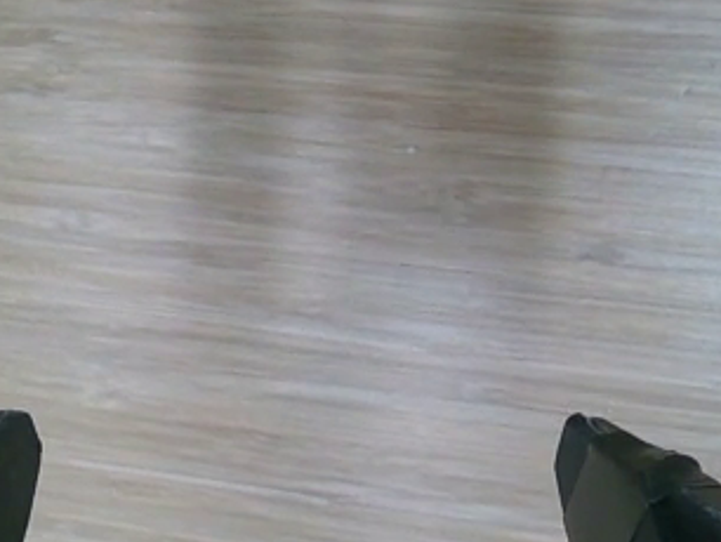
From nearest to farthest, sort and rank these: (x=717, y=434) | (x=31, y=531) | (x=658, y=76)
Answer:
(x=658, y=76) < (x=717, y=434) < (x=31, y=531)

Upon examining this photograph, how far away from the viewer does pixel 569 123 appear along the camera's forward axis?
20.9 centimetres

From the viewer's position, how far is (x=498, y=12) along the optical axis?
20.4 cm

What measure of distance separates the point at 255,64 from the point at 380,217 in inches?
1.81

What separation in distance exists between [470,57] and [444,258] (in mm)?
47

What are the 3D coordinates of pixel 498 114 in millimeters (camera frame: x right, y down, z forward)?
(31, -35, 210)

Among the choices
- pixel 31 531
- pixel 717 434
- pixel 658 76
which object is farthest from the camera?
pixel 31 531

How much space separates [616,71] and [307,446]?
4.76 inches

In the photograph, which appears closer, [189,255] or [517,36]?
[517,36]

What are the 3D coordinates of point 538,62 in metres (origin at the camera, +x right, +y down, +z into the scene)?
(0.038, -0.045, 0.206)

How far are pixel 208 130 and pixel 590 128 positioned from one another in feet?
0.29

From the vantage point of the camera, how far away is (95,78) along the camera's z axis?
0.22 metres

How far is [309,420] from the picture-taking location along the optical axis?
0.24 m

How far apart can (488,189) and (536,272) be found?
0.02 metres

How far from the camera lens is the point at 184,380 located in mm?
245

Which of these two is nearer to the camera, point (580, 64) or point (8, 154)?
point (580, 64)

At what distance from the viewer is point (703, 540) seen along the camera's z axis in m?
0.10

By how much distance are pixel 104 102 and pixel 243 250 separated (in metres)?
0.05

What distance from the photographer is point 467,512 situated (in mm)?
245

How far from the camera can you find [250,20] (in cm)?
21.2

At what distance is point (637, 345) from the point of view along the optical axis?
0.732 ft

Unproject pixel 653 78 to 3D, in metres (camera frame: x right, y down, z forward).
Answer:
(0.063, -0.041, 0.203)
